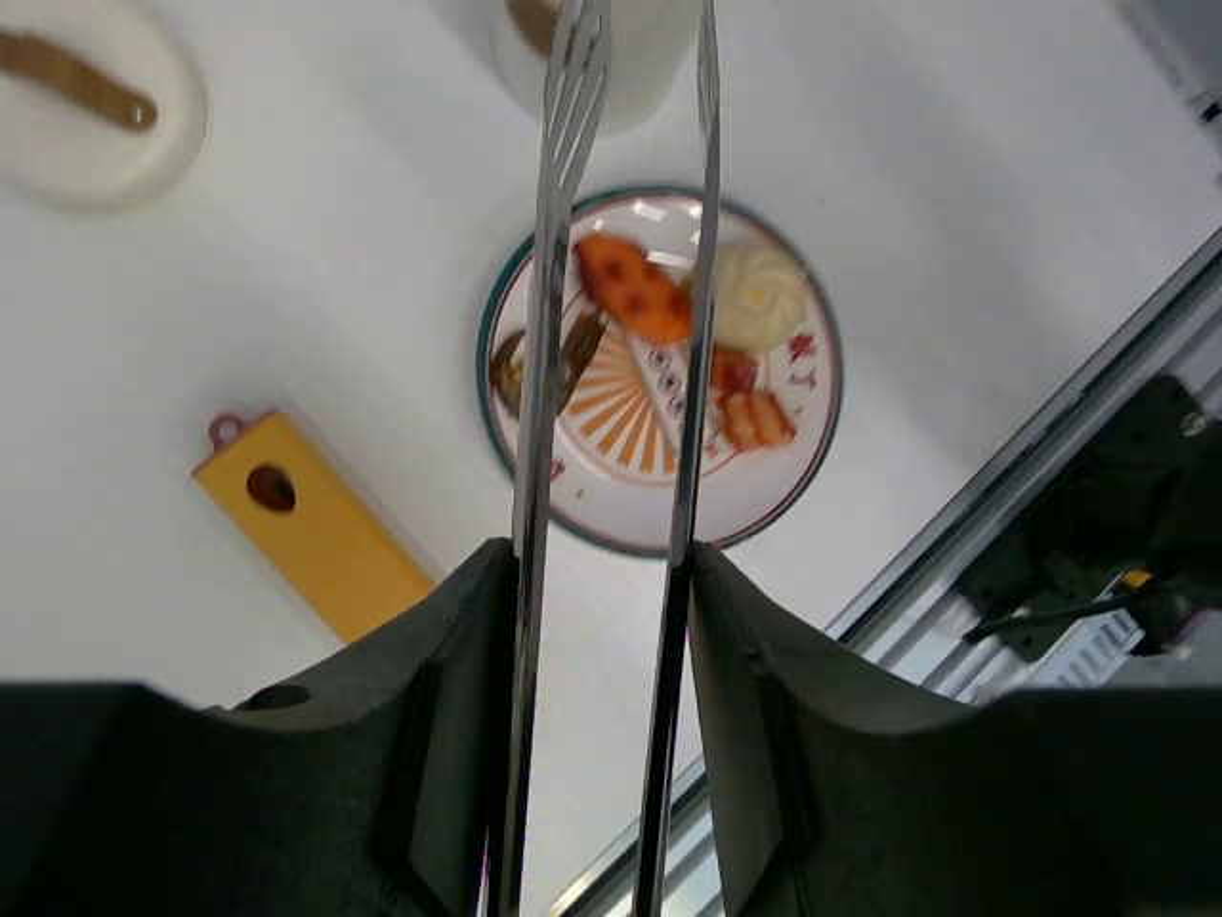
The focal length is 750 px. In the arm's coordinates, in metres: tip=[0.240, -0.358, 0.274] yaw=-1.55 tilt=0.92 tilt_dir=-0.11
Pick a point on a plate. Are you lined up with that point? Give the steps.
Plate: at (613, 457)
Spot straight below the gripper: (521, 521)
Gap right in the image ≈ 0.049 m
Gap up in the image ≈ 0.035 m
Image right, in the arm's axes = (cos(yaw), sin(yaw)) = (cos(-1.55), sin(-1.55)) = (0.021, -1.000)
Image up, in the arm's axes = (-sin(yaw), cos(yaw)) = (1.000, 0.021)
Move = gap right × image right + gap up × image up = 0.049 × (0.021, -1.000) + 0.035 × (1.000, 0.021) = (0.036, -0.048) m
Target = tip + move = (0.240, -0.358) + (0.036, -0.048) = (0.276, -0.406) m
Distance to move = √(0.036² + (-0.048)²) = 0.060 m
Lined up (within 0.02 m)? 0.060 ≥ 0.02, so no
